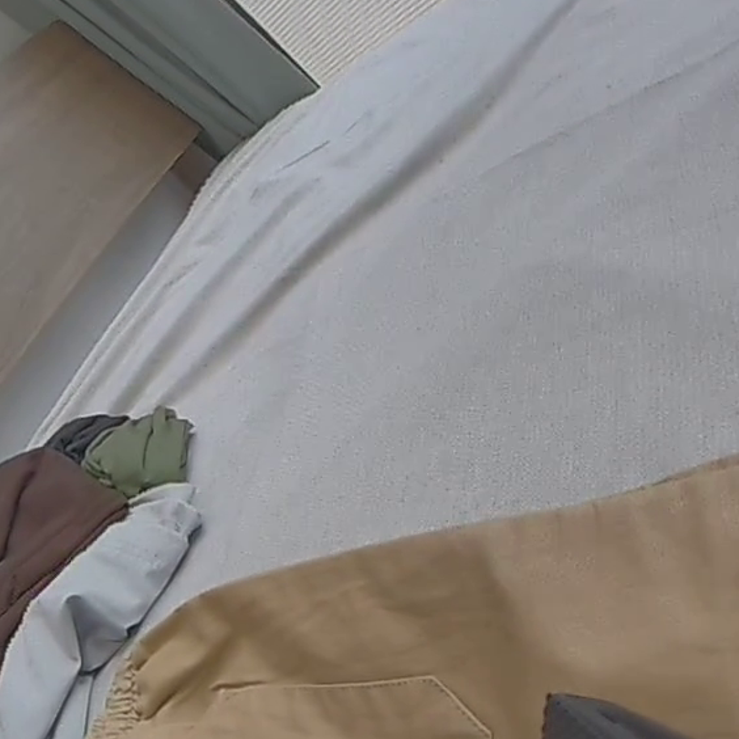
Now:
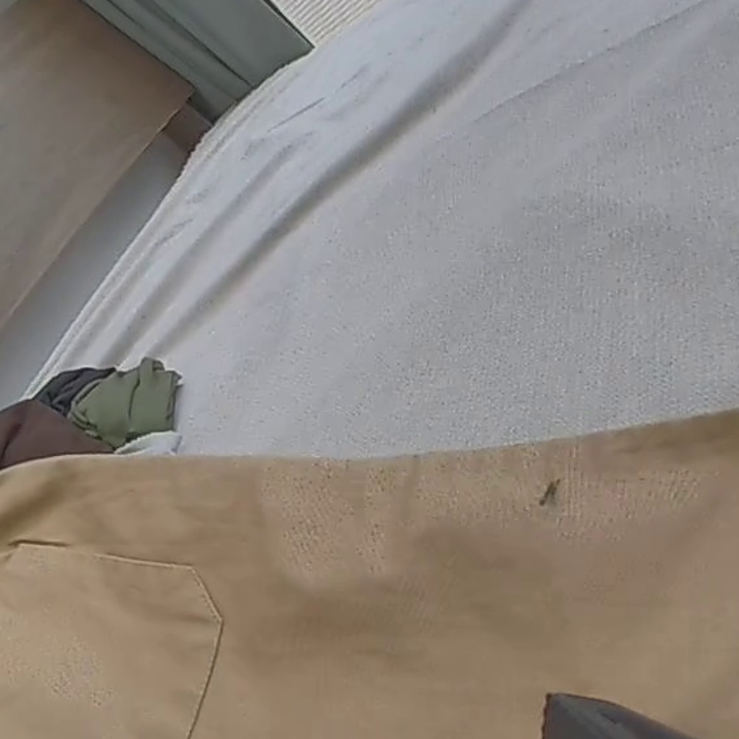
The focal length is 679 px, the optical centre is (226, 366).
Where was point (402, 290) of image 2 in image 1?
[413, 347]
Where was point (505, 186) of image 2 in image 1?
[512, 245]
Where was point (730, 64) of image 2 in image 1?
[731, 126]
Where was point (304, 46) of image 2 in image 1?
[309, 86]
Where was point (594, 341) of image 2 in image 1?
[599, 408]
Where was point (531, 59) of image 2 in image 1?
[535, 112]
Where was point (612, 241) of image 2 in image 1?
[617, 307]
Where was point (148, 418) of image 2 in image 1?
[162, 468]
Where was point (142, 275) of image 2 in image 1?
[151, 317]
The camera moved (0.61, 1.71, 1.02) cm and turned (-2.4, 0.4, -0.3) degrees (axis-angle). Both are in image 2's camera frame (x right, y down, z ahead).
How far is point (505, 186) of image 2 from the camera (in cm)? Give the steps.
Same point in image 1: (512, 245)
Lens distortion: too large to triangulate
Estimated depth ~ 37.0 cm
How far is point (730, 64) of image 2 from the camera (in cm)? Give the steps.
Same point in image 1: (731, 126)
Lens distortion: too large to triangulate
Estimated depth ~ 27.2 cm
